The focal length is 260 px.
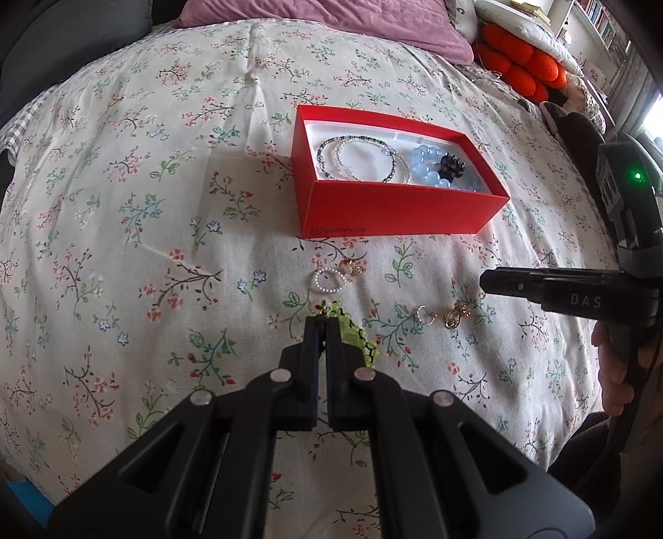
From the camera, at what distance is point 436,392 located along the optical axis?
0.067 metres

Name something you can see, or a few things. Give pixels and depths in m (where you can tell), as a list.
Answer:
- floral bedspread (124, 207): 0.164 m
- yellow-green beaded bracelet (352, 331)
- open red cardboard box (385, 216): 0.175 m

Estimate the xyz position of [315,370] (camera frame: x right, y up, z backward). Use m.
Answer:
(-0.002, -0.038, -0.083)

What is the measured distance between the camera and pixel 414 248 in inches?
7.86

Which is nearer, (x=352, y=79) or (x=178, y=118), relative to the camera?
(x=178, y=118)

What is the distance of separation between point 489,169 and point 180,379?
298 millimetres

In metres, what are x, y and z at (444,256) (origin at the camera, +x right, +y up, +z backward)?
(0.106, 0.004, -0.202)

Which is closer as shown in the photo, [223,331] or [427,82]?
[223,331]

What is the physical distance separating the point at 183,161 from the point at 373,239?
177 millimetres

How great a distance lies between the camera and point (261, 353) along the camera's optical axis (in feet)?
0.467

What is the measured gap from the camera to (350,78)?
0.302 m

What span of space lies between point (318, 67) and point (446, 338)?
0.376 metres

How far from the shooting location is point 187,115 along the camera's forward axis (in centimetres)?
22.0

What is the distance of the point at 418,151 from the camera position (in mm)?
197

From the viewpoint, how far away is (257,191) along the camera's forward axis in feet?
0.635

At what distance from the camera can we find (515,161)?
319 millimetres

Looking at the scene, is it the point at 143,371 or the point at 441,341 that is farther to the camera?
the point at 441,341

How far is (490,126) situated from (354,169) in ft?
1.258
